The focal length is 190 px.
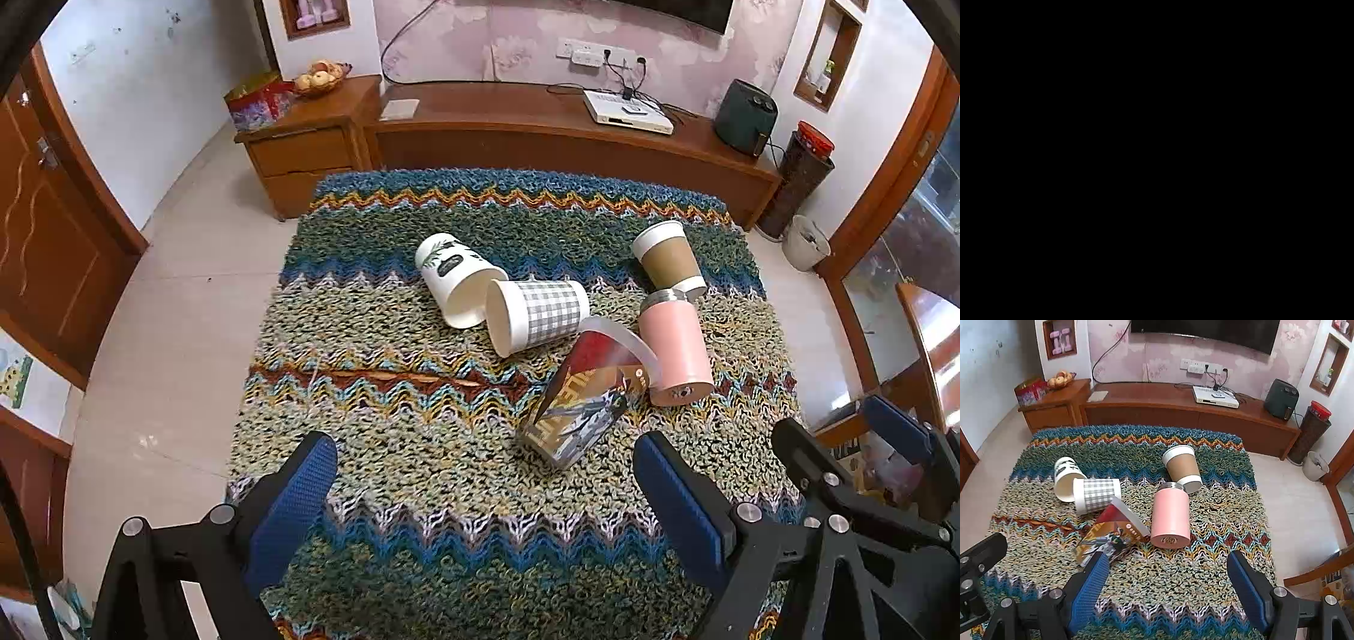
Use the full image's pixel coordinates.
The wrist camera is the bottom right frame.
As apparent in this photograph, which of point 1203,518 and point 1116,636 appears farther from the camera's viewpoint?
point 1203,518

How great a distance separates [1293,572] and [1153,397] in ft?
4.99

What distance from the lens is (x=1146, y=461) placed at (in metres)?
0.45

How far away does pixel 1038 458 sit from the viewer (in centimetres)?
46.1

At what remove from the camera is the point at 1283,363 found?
1130 mm

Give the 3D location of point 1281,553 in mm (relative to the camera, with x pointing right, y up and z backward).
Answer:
(781, -439, -947)

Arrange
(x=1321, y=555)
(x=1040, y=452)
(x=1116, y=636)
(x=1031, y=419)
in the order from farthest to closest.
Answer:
(x=1031, y=419), (x=1321, y=555), (x=1040, y=452), (x=1116, y=636)

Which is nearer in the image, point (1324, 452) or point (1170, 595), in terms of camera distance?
point (1170, 595)

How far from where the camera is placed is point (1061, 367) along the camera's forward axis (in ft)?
4.05

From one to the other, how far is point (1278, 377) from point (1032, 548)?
190.9 centimetres

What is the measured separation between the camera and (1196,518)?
14.11 inches

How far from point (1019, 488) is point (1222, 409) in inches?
49.96

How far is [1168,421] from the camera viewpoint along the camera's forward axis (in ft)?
4.33

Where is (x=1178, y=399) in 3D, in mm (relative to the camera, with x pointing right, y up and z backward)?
(142, 588, -1287)

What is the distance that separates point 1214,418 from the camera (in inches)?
49.67

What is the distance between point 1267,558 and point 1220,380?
1.52 metres

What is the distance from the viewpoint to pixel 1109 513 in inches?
10.94

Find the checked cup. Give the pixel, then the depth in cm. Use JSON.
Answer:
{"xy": [1096, 495], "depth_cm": 32.2}

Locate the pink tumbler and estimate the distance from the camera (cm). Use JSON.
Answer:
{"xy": [1170, 515], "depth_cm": 29.4}
